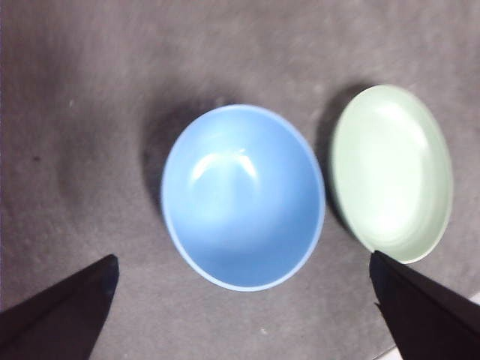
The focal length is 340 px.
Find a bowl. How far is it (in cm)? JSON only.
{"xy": [242, 194], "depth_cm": 30.2}
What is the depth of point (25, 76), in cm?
23.7
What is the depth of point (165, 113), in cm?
28.4
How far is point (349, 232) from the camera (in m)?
0.37
